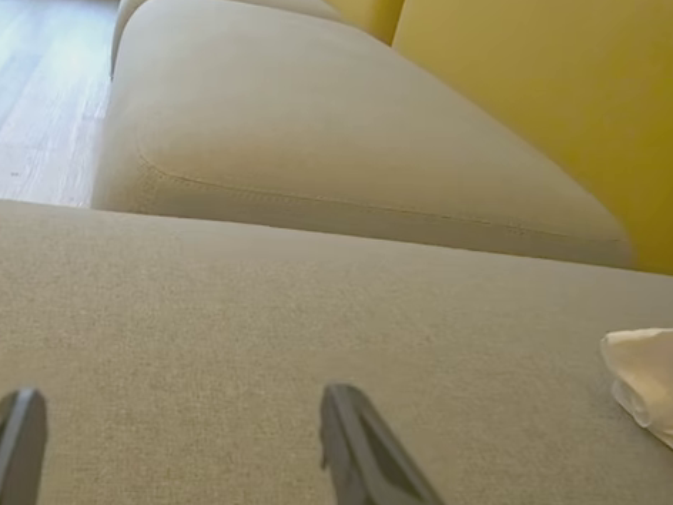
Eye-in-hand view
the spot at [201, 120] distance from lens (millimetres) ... 745
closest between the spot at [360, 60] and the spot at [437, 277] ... spot at [437, 277]
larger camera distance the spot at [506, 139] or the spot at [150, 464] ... spot at [506, 139]
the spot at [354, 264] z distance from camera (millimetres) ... 459
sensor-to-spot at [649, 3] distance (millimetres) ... 964
